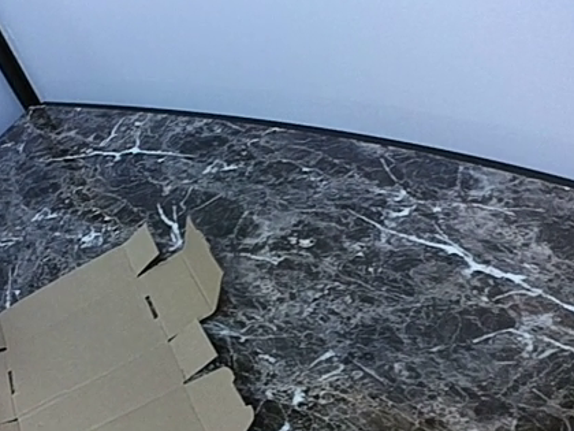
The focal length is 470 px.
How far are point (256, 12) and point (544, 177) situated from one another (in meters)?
0.39

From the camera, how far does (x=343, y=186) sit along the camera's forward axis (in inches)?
20.69

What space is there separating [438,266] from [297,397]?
0.600 ft

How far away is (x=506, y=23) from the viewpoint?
41.8cm

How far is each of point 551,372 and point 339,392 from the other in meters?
0.19

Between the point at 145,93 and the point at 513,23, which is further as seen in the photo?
the point at 145,93

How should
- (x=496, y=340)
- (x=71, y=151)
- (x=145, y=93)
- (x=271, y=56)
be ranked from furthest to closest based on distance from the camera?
(x=145, y=93) > (x=71, y=151) > (x=271, y=56) > (x=496, y=340)

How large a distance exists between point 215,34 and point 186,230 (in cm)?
26.8

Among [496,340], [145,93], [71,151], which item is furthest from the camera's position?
[145,93]

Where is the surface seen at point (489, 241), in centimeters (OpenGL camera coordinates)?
(20.6, -2.3, -44.5)

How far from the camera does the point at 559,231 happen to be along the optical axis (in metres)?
0.44

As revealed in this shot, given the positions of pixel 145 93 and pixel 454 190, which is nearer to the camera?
pixel 454 190

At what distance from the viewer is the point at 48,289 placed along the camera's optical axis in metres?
0.48

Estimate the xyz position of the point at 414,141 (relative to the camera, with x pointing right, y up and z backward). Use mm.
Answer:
(161, 93, -573)

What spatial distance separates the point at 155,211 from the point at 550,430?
475 mm

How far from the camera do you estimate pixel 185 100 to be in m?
0.69

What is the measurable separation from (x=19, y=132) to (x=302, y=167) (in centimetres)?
55.5

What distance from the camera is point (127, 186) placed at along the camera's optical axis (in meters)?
0.58

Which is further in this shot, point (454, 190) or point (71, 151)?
point (71, 151)

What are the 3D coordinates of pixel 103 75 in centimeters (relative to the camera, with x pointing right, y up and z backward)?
(-30.4, 24.1, -72.6)

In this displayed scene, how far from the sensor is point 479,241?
448 millimetres

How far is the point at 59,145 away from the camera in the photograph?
69.2cm

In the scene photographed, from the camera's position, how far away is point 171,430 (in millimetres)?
358
